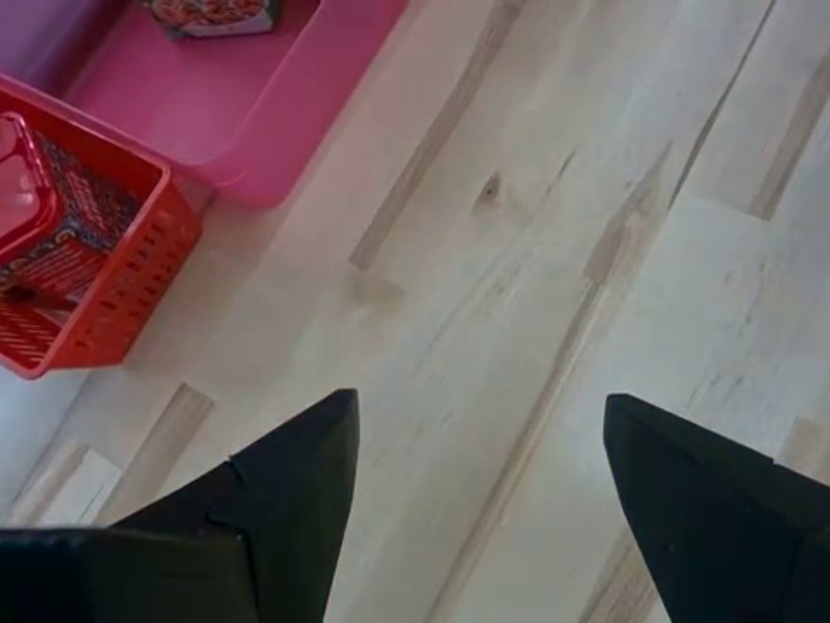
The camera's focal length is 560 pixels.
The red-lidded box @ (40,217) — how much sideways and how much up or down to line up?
17.1 cm left / 1.6 cm up
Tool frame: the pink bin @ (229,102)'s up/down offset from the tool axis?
6.2 cm up
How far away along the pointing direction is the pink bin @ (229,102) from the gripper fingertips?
roughly 25.5 cm
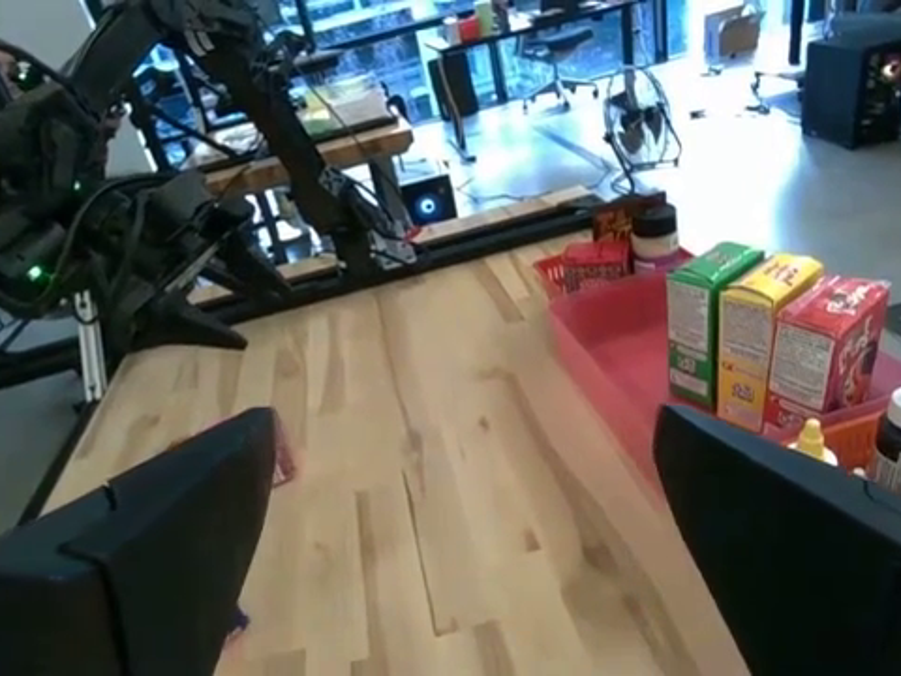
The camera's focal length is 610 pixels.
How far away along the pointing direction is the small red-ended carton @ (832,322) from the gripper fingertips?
roughly 27.2 cm
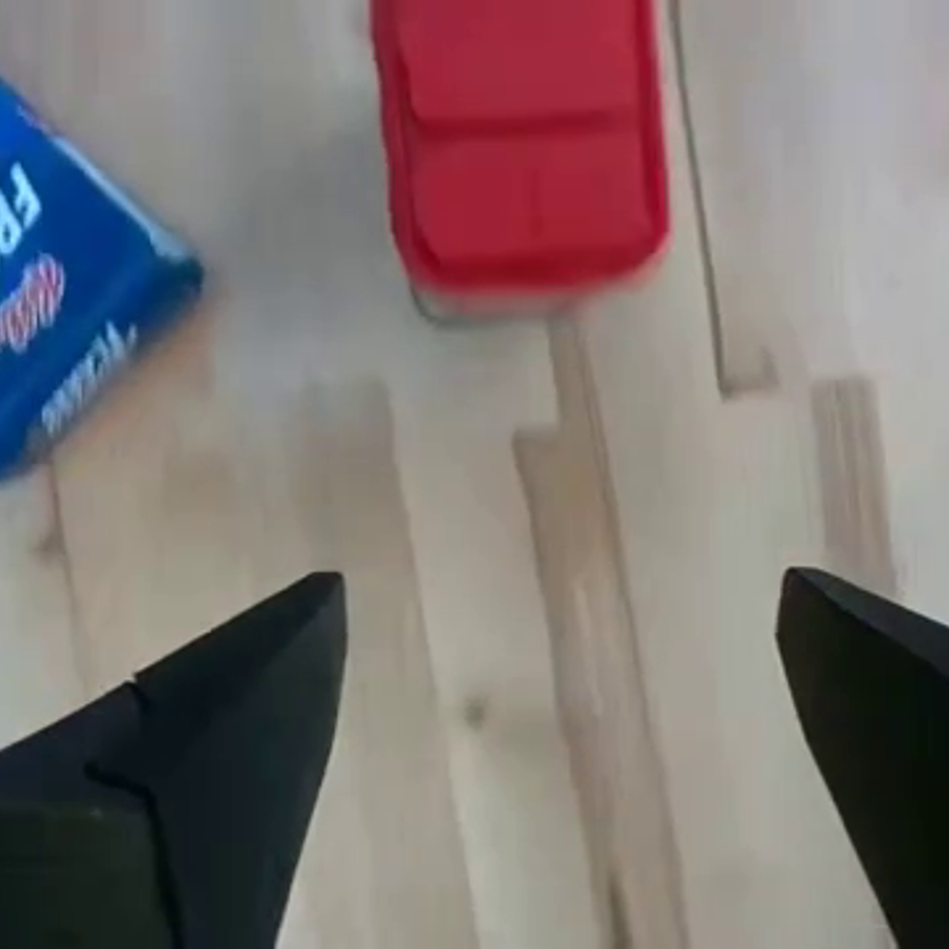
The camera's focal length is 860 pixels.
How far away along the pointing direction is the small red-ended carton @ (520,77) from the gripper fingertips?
roughly 5.9 cm
